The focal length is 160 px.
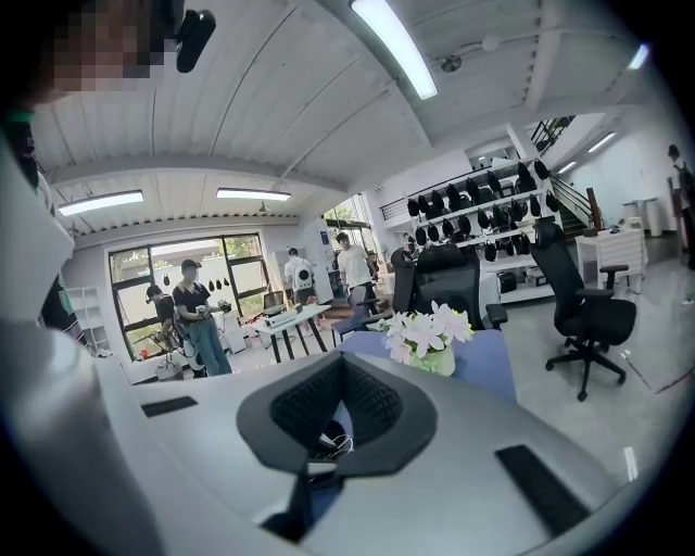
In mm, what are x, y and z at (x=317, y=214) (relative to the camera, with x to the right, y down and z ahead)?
(-734, -1546, 4071)

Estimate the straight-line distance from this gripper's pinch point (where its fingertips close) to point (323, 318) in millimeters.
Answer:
3364

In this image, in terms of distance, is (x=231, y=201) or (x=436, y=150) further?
(x=231, y=201)

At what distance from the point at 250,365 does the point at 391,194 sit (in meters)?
6.413

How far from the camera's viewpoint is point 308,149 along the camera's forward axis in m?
1.973

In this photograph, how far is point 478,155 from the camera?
220.11 inches

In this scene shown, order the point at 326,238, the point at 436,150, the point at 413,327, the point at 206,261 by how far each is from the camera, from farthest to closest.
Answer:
the point at 326,238, the point at 206,261, the point at 436,150, the point at 413,327

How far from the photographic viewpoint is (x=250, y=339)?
3.008m

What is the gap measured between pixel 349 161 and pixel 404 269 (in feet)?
7.769

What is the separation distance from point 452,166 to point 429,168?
3.467 feet

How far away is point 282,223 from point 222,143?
285.1 centimetres

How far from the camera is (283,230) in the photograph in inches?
169.79

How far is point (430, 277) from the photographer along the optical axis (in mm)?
1167

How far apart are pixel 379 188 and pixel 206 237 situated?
5.655 metres

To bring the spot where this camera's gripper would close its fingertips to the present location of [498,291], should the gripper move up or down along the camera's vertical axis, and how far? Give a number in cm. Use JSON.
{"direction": "down", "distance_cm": 13.4}

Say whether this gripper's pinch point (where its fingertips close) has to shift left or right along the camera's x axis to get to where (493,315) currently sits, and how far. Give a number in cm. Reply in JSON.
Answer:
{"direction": "right", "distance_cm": 68.8}

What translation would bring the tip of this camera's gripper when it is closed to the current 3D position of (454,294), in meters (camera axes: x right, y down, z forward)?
(0.774, 0.094, 0.926)

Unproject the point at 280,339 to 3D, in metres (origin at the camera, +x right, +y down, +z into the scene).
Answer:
(-1.345, 1.347, 3.121)

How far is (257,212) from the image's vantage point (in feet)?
11.796

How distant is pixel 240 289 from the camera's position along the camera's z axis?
3632 mm

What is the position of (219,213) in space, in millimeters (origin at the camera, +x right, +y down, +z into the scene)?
(-2768, -1336, 2962)

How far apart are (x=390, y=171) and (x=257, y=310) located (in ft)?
14.461

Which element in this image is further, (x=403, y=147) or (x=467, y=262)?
(x=403, y=147)

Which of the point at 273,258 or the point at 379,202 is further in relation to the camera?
the point at 379,202

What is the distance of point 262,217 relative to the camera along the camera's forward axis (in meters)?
3.816

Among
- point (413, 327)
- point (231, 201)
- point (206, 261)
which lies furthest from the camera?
point (206, 261)

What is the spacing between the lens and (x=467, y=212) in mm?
1790
